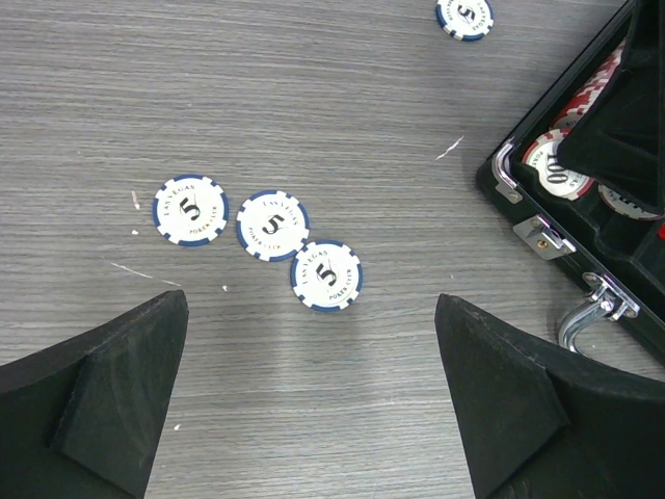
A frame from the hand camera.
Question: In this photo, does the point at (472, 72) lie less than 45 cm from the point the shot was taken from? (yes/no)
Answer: Yes

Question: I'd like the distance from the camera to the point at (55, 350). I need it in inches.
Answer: Around 4 in.

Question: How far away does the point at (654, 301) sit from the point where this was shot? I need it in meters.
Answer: It's about 0.24 m away.

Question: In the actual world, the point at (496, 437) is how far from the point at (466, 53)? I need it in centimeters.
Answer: Estimated: 26 cm.

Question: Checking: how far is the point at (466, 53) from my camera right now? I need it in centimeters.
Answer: I'd estimate 30 cm.

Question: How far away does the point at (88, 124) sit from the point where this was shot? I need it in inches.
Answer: It's 9 in away.

